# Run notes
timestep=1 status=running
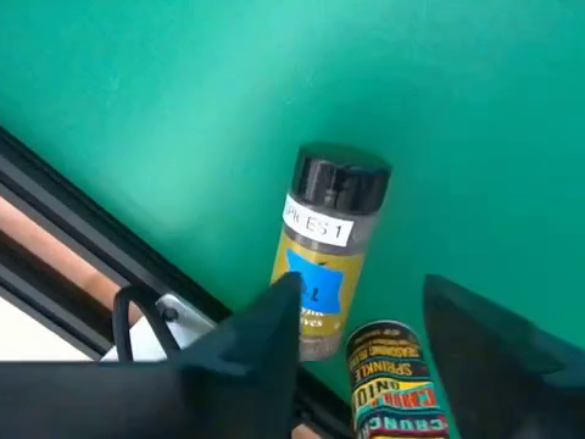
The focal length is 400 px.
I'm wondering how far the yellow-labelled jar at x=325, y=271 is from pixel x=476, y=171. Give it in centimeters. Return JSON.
{"result_cm": 10.0}
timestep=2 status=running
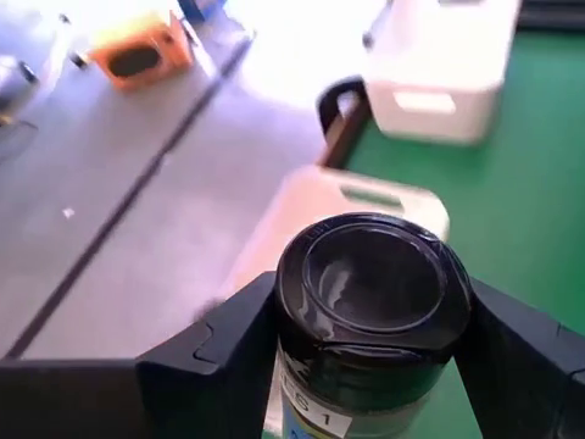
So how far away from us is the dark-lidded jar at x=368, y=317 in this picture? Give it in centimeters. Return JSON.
{"result_cm": 8.2}
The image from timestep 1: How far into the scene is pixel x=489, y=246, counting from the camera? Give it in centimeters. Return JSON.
{"result_cm": 22.2}
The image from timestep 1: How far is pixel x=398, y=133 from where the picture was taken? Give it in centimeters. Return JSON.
{"result_cm": 20.3}
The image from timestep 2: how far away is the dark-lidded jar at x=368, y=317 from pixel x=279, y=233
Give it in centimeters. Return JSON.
{"result_cm": 25.7}
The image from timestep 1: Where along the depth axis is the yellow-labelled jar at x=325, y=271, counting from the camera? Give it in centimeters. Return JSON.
{"result_cm": 18.1}
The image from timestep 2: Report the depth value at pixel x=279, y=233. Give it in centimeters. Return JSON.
{"result_cm": 33.7}
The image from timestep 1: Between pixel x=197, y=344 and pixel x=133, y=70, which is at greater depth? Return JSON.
{"result": "pixel x=133, y=70"}
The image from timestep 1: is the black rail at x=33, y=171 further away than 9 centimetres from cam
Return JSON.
{"result": true}
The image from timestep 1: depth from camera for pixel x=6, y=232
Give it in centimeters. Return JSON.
{"result_cm": 24.0}
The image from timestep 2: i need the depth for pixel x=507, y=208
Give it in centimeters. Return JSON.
{"result_cm": 36.3}
